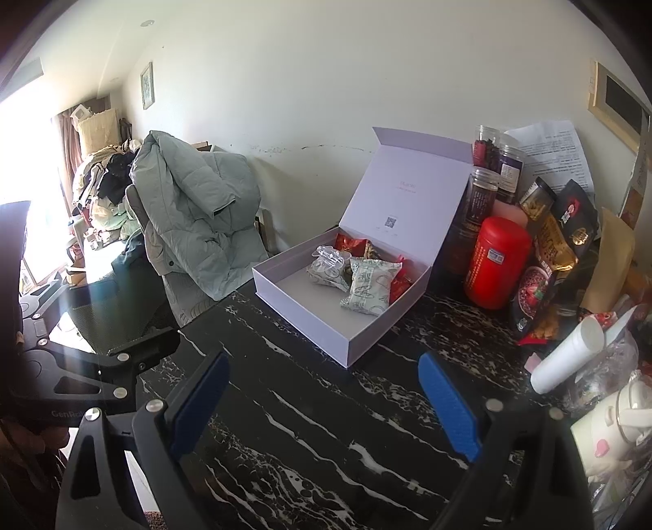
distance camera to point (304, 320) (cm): 35
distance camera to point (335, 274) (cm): 43
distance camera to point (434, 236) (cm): 41
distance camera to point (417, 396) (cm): 29
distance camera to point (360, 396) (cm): 29
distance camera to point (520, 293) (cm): 34
